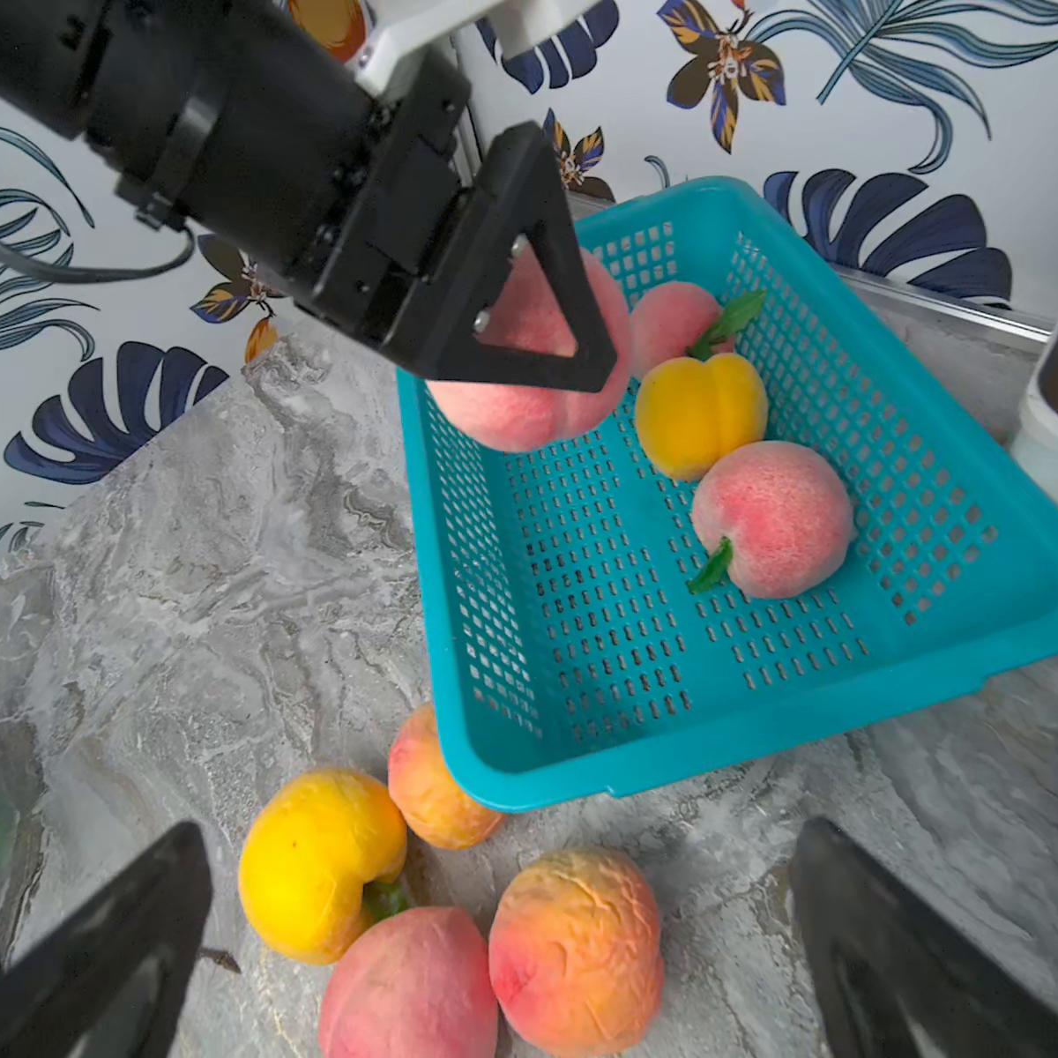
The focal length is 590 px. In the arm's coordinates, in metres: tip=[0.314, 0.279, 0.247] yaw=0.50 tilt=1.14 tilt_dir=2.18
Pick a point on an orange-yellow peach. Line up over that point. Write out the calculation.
Orange-yellow peach: at (576, 931)
Spot straight below the gripper: (604, 947)
Error right in the image ≈ -0.011 m
Error up in the image ≈ 0.005 m
Image right, in the arm's axes = (cos(yaw), sin(yaw)) = (cos(0.50), sin(0.50)) = (0.878, 0.479)
Image up, in the arm's axes = (-sin(yaw), cos(yaw)) = (-0.479, 0.878)
Move = error right × image right + error up × image up = -0.011 × (0.878, 0.479) + 0.005 × (-0.479, 0.878) = (-0.012, -0.001) m
Target = tip + move = (0.314, 0.279) + (-0.012, -0.001) = (0.302, 0.278) m
Distance to move = √((-0.012)² + (-0.001)²) = 0.012 m
Lined up already (within 0.02 m)? 0.012 < 0.02, so yes
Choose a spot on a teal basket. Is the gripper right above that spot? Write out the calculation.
Teal basket: at (617, 685)
Spot straight below the gripper: (604, 947)
Error right in the image ≈ 0.012 m
Error up in the image ≈ 0.121 m
Image right, in the arm's axes = (cos(yaw), sin(yaw)) = (cos(0.50), sin(0.50)) = (0.878, 0.479)
Image up, in the arm's axes = (-sin(yaw), cos(yaw)) = (-0.479, 0.878)
Move = error right × image right + error up × image up = 0.012 × (0.878, 0.479) + 0.121 × (-0.479, 0.878) = (-0.047, 0.112) m
Target = tip + move = (0.314, 0.279) + (-0.047, 0.112) = (0.267, 0.391) m
Distance to move = √((-0.047)² + 0.112²) = 0.121 m
Lined up (within 0.02 m)? 0.121 ≥ 0.02, so no
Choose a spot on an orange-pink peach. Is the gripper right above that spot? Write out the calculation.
Orange-pink peach: at (406, 1004)
Spot straight below the gripper: (604, 947)
Error right in the image ≈ -0.077 m
Error up in the image ≈ -0.017 m
Image right, in the arm's axes = (cos(yaw), sin(yaw)) = (cos(0.50), sin(0.50)) = (0.878, 0.479)
Image up, in the arm's axes = (-sin(yaw), cos(yaw)) = (-0.479, 0.878)
Move = error right × image right + error up × image up = -0.077 × (0.878, 0.479) + (-0.017) × (-0.479, 0.878) = (-0.059, -0.052) m
Target = tip + move = (0.314, 0.279) + (-0.059, -0.052) = (0.255, 0.227) m
Distance to move = √((-0.059)² + (-0.052)²) = 0.079 m
Lined up (within 0.02 m)? 0.079 ≥ 0.02, so no
